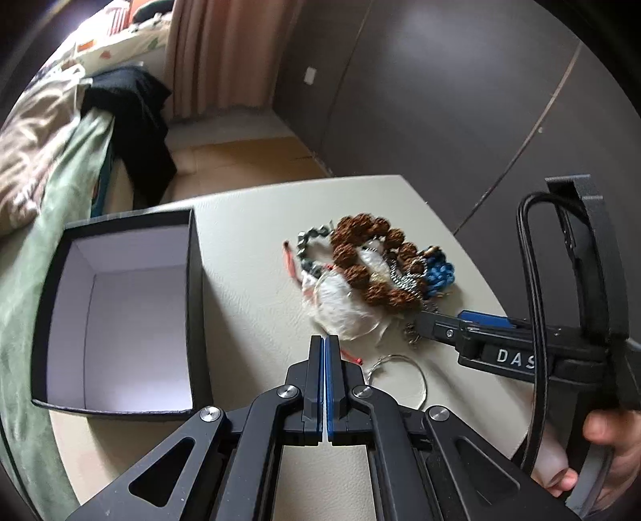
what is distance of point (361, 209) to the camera 10.0 inches
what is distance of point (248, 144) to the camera 41.0 inches
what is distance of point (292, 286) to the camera 7.3 inches
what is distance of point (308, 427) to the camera 2.5 inches
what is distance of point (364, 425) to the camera 2.5 inches
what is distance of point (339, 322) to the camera 6.5 inches
